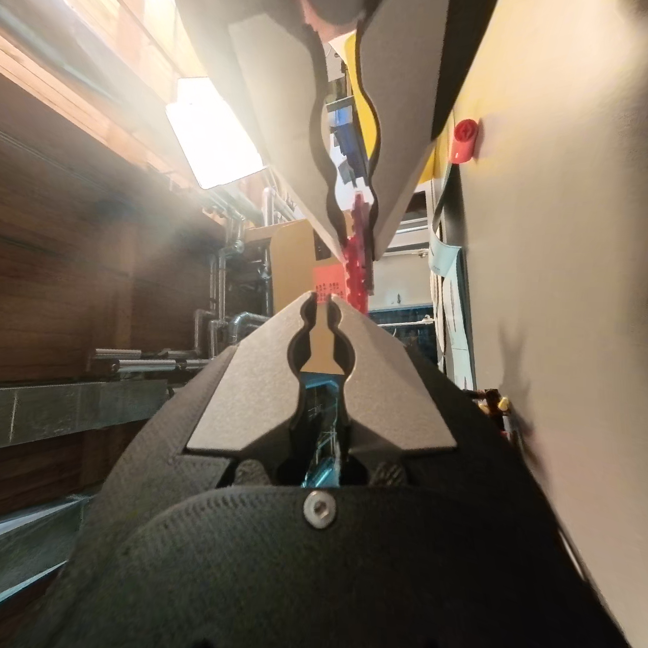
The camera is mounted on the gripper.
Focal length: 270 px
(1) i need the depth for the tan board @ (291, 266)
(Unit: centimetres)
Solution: About 63 centimetres
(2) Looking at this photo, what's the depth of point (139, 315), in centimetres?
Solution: About 261 centimetres
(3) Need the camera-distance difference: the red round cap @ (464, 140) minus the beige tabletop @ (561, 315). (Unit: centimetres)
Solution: About 9 centimetres
